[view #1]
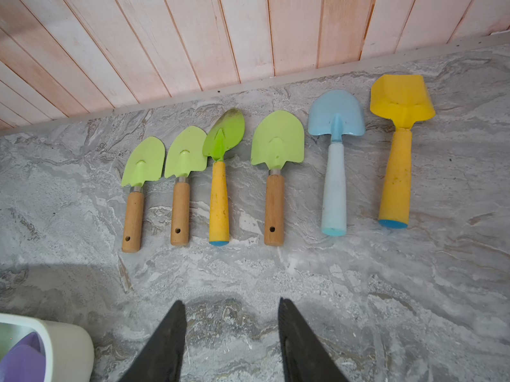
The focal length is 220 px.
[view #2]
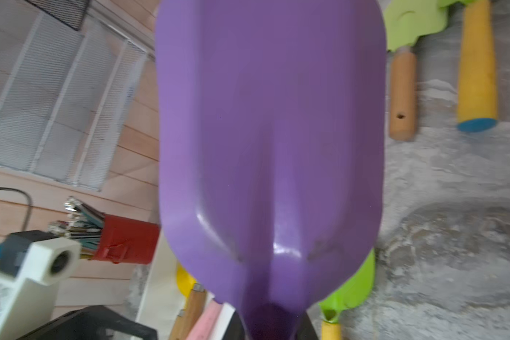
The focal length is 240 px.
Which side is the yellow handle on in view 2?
Right

